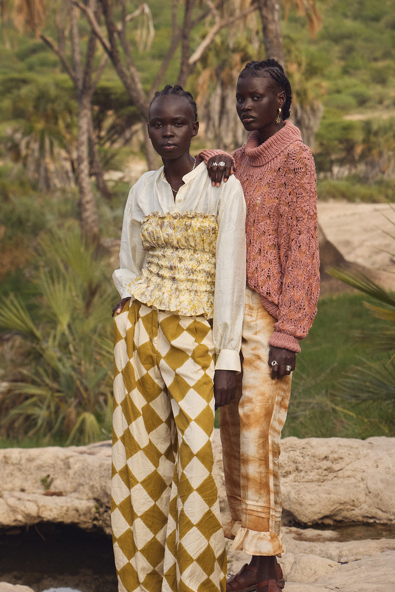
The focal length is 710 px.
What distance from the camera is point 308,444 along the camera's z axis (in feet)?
13.8

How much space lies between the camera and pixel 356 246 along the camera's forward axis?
1057 cm

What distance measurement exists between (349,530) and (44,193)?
1530 cm

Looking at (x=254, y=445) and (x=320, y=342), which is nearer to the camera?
(x=254, y=445)

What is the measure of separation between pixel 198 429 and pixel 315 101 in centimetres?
1953

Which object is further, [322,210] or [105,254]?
[322,210]

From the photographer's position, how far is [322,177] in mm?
28995

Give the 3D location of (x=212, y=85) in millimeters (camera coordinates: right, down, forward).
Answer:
(425, -6172, 21081)

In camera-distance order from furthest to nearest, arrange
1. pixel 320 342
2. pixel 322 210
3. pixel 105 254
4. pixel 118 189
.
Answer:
1. pixel 118 189
2. pixel 322 210
3. pixel 105 254
4. pixel 320 342

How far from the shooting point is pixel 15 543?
459cm

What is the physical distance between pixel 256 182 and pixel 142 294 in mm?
623

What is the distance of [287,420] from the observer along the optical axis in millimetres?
6302

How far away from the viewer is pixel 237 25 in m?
14.1

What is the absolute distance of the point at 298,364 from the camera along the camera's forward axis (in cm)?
834

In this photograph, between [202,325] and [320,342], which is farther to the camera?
[320,342]

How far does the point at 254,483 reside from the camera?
268 cm

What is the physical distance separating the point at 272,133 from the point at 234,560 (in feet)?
6.99

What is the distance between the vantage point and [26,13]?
11.6 m

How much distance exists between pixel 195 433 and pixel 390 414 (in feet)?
11.1

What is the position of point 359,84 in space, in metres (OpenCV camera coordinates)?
(8.66, -11.30, 38.54)

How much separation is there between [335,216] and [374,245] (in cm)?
227

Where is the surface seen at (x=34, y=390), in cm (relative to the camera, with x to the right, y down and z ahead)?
(-163, 94, 706)

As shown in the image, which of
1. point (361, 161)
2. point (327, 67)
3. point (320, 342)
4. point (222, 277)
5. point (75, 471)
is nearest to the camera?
point (222, 277)
